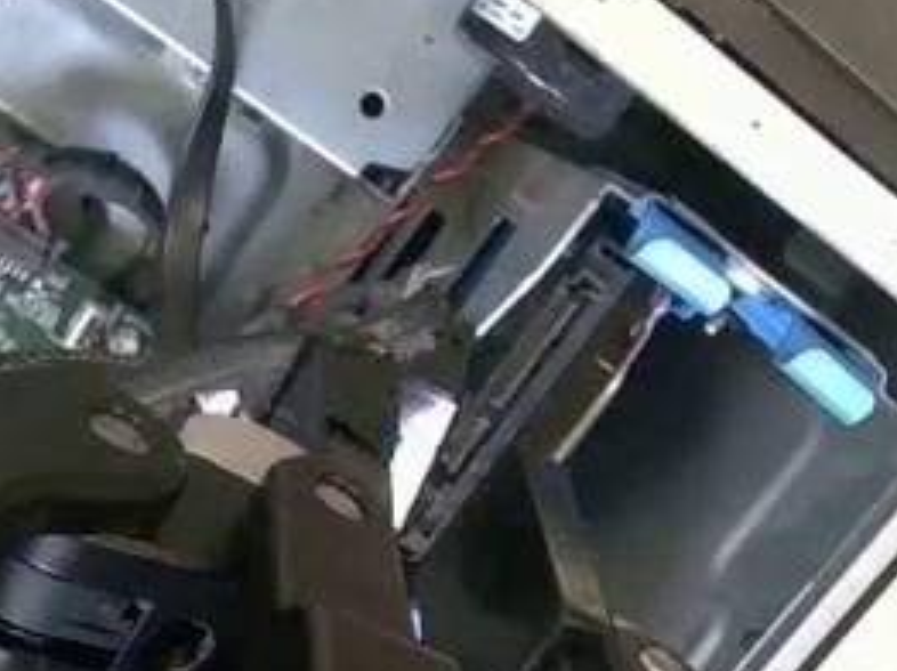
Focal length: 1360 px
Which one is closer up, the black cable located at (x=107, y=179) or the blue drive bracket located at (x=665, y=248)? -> The blue drive bracket.
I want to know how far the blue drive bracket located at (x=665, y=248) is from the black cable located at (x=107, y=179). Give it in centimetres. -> 16.1 centimetres.
